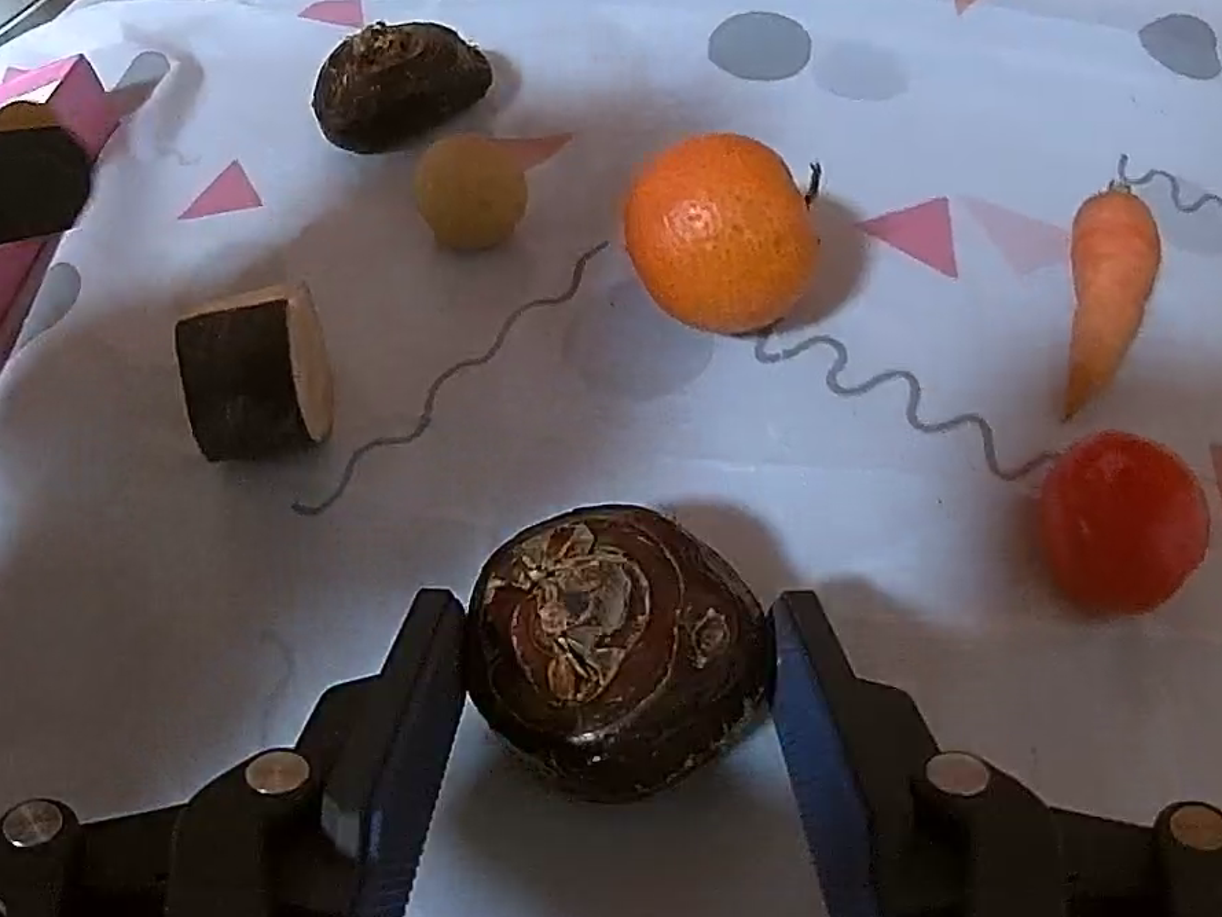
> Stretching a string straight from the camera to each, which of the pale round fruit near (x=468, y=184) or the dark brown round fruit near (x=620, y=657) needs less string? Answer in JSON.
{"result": "the dark brown round fruit"}
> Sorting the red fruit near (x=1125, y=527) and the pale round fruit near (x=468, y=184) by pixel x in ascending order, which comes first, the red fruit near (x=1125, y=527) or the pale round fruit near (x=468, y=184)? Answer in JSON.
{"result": "the pale round fruit"}
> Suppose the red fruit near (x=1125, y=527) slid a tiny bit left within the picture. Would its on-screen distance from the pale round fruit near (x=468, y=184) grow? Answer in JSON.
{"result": "no"}
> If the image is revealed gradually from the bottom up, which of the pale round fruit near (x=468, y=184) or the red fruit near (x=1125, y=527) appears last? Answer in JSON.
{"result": "the pale round fruit"}
